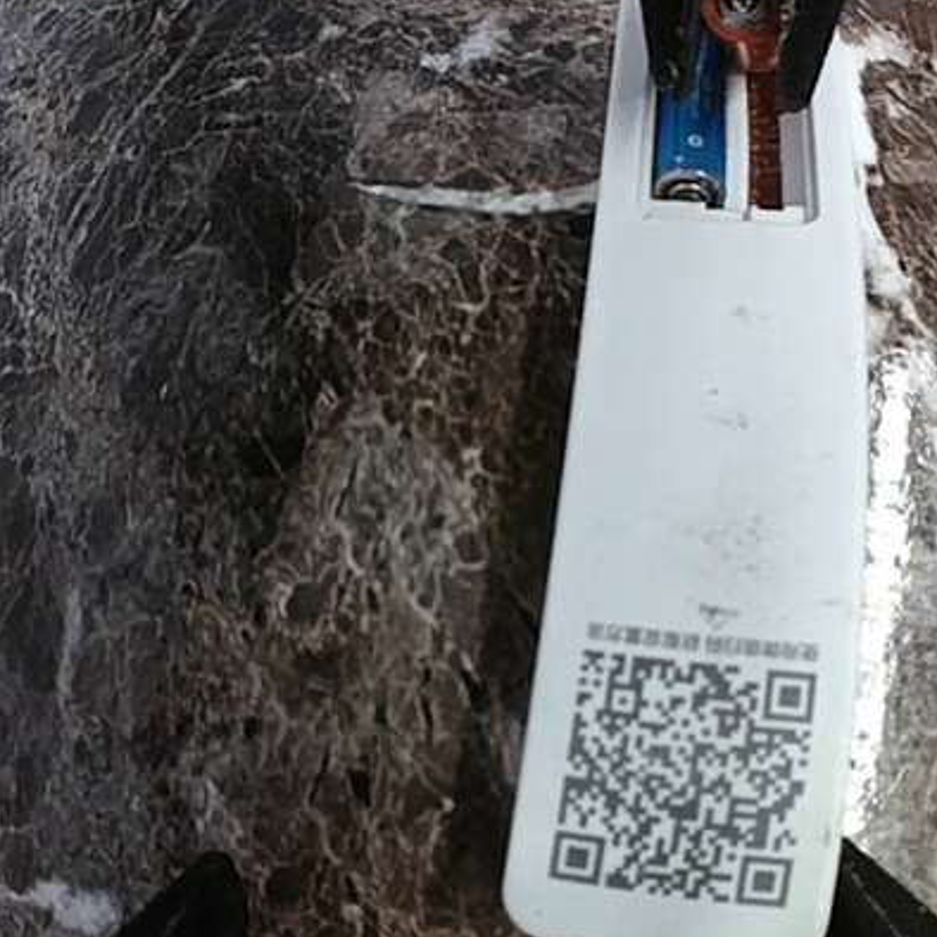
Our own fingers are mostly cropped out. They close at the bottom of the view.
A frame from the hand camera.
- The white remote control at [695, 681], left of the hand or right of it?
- right
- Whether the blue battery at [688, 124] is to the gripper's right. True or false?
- true
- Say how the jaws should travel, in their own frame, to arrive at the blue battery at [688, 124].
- 0.8 inches right, 3.5 inches up, 1.9 inches forward
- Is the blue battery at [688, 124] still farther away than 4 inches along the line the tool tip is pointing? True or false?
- false
